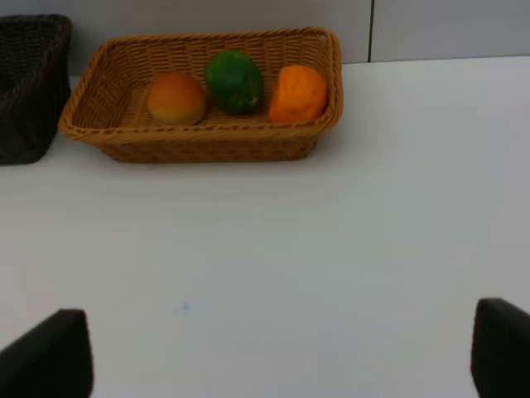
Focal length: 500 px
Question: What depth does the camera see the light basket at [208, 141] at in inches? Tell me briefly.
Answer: About 20.9 in from the camera.

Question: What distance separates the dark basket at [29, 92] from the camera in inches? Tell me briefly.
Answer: Roughly 21.6 in from the viewpoint.

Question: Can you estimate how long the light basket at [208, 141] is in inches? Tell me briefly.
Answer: 11.9 in.

